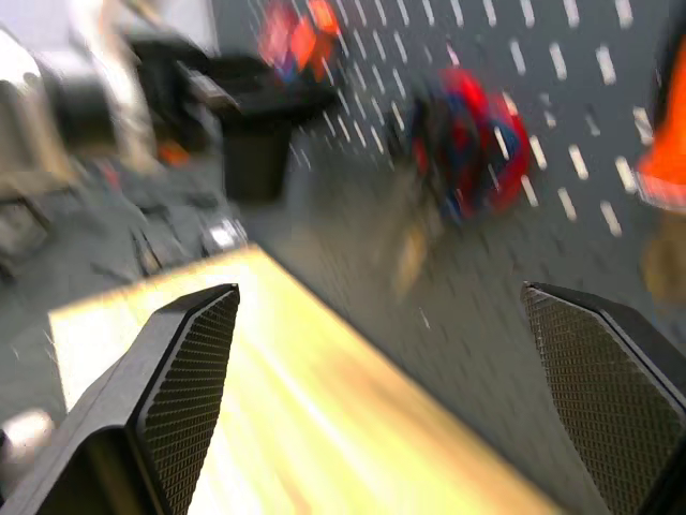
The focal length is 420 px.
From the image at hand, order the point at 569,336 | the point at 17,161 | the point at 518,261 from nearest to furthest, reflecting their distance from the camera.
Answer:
1. the point at 569,336
2. the point at 17,161
3. the point at 518,261

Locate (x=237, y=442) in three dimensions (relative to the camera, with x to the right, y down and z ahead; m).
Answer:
(-0.088, 0.164, 0.367)

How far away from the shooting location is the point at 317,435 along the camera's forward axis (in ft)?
1.222

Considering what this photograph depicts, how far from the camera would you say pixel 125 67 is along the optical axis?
0.216 metres

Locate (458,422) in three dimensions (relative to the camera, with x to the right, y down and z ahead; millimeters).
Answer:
(108, 150, 376)

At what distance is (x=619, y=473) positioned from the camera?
69 mm

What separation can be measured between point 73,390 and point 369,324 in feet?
1.020

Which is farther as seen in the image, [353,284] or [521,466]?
[353,284]

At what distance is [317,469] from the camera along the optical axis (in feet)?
1.125

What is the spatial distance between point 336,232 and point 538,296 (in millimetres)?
363

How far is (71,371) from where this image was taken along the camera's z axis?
0.449 metres

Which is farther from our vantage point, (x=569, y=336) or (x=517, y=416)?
(x=517, y=416)

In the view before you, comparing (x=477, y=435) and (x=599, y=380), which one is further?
(x=477, y=435)

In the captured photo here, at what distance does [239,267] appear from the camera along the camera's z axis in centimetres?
62.6

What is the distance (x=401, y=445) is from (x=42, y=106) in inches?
13.55

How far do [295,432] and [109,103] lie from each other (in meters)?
0.297

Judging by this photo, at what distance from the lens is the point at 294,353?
18.13 inches

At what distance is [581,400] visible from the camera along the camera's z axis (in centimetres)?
8.0

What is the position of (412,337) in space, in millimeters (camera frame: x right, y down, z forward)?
(71, 78, 402)

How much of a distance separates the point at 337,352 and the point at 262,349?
8.4 centimetres

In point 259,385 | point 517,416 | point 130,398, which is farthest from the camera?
point 259,385

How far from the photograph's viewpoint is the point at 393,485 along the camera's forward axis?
1.075ft

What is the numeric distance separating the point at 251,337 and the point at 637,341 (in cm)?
45.1
